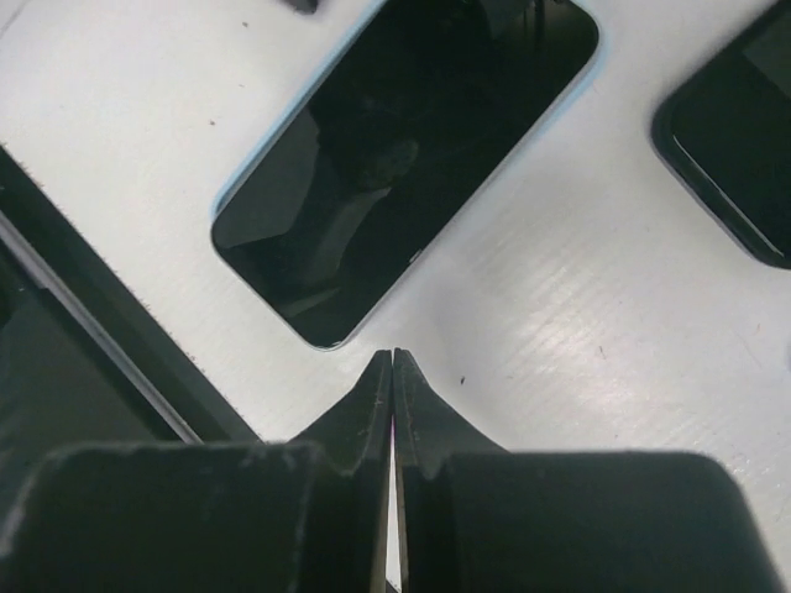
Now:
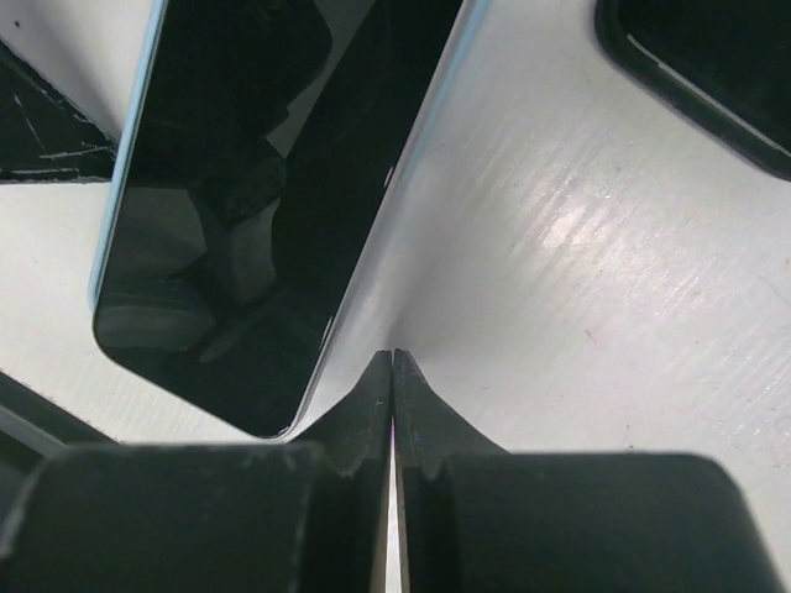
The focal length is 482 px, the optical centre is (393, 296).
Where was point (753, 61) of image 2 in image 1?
[754, 175]
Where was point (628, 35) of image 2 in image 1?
[674, 137]
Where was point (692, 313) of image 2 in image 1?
[683, 352]
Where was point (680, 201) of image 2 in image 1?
[688, 264]
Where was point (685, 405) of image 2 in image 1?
[664, 427]
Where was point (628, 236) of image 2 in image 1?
[646, 281]
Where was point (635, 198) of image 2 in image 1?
[656, 254]
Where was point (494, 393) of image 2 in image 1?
[518, 384]
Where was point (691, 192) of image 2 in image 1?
[697, 259]
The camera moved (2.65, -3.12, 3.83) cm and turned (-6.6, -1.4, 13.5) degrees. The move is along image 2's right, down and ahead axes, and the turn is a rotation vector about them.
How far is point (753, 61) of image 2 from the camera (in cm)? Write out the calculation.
In image 1: (754, 175)
Lens distortion: small
Corrected for the turn = (754, 175) rotated by (6.6, 1.4, -13.5) degrees = (743, 22)
Parallax in y = 22 - 61 = -39 px
Pixels from centre = 22 - 296 = -274 px
Depth = (focal length × move down - pixels from centre × move ahead) / parallax = (482 × (-3.12) - (-274) × 3.83) / (-39) = (-1503.84 - (-1049.42)) / (-39) = -454.42 / (-39) = 11.7 cm
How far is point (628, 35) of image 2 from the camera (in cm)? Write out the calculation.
In image 1: (674, 137)
Lens distortion: small
Corrected for the turn = (674, 137) rotated by (6.6, 1.4, -13.5) degrees = (651, 2)
Parallax in y = 2 - 35 = -33 px
Pixels from centre = 2 - 296 = -294 px
Depth = (focal length × move down - pixels from centre × move ahead) / parallax = (482 × (-3.12) - (-294) × 3.83) / (-33) = (-1503.84 - (-1126.02)) / (-33) = -377.82 / (-33) = 11.4 cm
